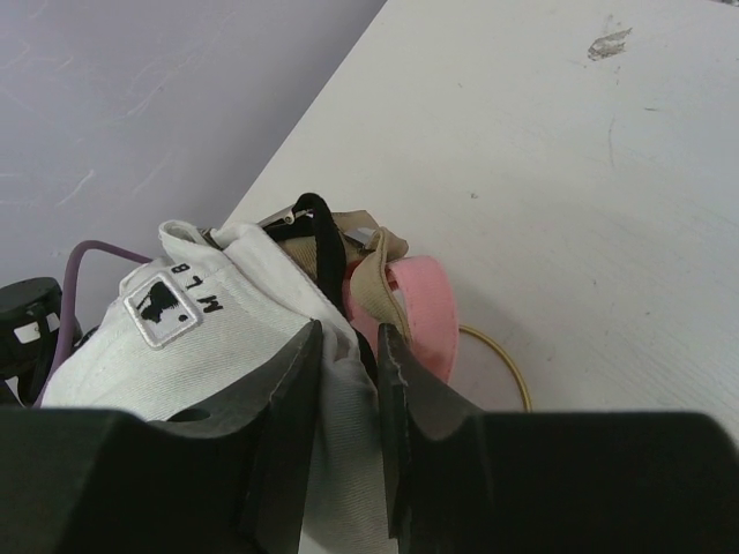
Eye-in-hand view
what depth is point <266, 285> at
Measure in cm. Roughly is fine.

16

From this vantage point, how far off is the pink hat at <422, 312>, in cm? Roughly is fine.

15

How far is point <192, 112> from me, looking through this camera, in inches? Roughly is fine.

20

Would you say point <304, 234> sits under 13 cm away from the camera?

nope

